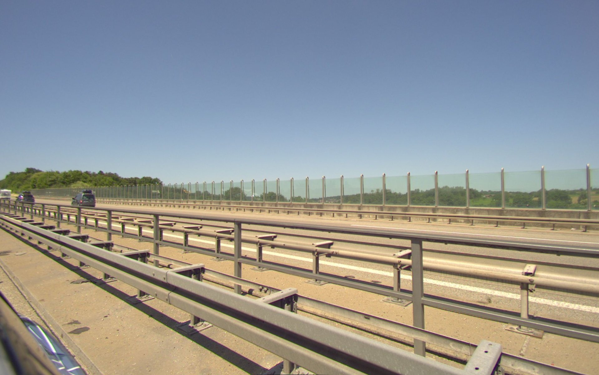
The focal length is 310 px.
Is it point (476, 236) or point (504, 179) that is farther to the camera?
point (504, 179)

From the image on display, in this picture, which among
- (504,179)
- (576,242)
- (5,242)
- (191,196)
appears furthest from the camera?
(191,196)

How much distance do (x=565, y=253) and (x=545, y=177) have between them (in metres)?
11.4

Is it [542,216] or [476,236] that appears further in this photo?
[542,216]

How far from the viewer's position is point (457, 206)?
839 inches

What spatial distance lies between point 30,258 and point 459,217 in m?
20.9

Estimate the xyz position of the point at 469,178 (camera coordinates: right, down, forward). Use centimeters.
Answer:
(1169, -49, 2082)

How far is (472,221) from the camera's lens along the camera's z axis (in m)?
20.4

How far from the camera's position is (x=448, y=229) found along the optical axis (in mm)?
18052

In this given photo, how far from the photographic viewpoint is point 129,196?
195 ft

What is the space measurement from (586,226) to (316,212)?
17481 millimetres

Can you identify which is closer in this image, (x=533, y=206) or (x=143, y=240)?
(x=143, y=240)

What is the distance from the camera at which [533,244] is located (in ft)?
37.0

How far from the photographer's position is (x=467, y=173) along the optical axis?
2078cm

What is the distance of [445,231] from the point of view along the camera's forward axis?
1693 cm

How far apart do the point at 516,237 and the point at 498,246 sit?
4.22m

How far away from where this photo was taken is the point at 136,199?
56.4 m

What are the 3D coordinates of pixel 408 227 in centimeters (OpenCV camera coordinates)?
(697, 245, 1913)

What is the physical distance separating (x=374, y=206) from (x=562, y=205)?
11516mm

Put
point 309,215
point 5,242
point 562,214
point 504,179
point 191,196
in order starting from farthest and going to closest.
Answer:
1. point 191,196
2. point 309,215
3. point 504,179
4. point 562,214
5. point 5,242

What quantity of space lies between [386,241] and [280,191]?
871 inches

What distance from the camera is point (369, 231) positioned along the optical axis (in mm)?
15877

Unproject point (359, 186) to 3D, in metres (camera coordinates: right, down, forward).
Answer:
(5.42, -0.01, 26.24)
